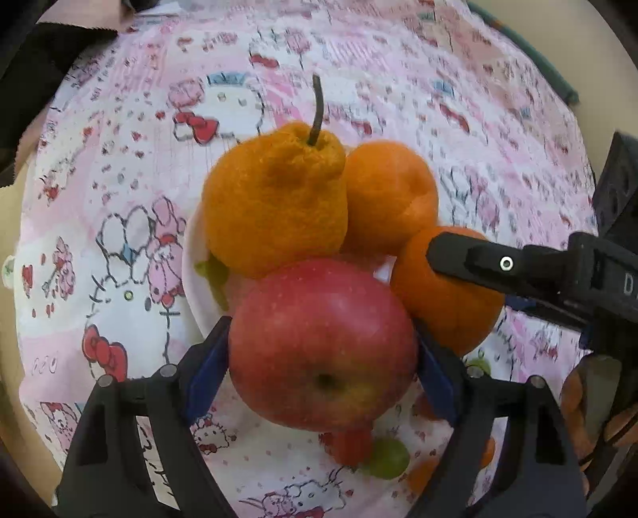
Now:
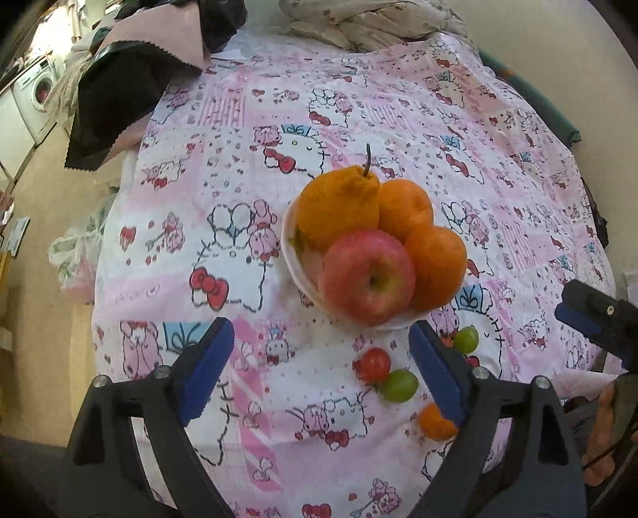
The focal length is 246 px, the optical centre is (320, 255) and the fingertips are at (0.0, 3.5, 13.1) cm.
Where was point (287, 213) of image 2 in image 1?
[192, 219]
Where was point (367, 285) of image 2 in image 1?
[315, 388]
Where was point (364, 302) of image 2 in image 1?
[311, 413]
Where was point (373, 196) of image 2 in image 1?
[332, 180]
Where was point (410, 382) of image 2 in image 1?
[400, 459]
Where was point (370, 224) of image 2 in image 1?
[328, 238]
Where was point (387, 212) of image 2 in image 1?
[364, 203]
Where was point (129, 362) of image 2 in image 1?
[64, 444]
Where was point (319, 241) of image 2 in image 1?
[240, 270]
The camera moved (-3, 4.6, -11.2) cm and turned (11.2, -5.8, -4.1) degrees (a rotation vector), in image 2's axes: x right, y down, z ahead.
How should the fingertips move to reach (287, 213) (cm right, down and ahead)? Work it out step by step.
Match in image 1: (192, 219)
Lens distortion: too large to triangulate
Estimated depth ≈ 26.2 cm
Right of the camera = (x − centre x) × depth / focal length = (287 − 320) × 26.2 / 246 = -3.5 cm
Down from the camera = (y − centre y) × depth / focal length = (213 − 255) × 26.2 / 246 = -4.5 cm
From the fingertips = (right, down, depth) − fingertips = (-3.5, -4.5, 26.2) − (0.0, 3.5, 13.1) = (-3.5, -8.0, 13.1) cm
Between the fingers? no
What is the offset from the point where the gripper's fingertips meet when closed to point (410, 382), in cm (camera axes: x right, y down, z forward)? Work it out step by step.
Match in image 1: (400, 459)
Lens distortion: too large to triangulate
Estimated depth ≈ 19.2 cm
Right of the camera ≈ 8.2 cm
Down from the camera ≈ 11.7 cm
From the fingertips = (right, down, depth) − fingertips = (8.2, 11.7, 19.2) − (0.0, 3.5, 13.1) = (8.2, 8.2, 6.1) cm
Between the fingers? no
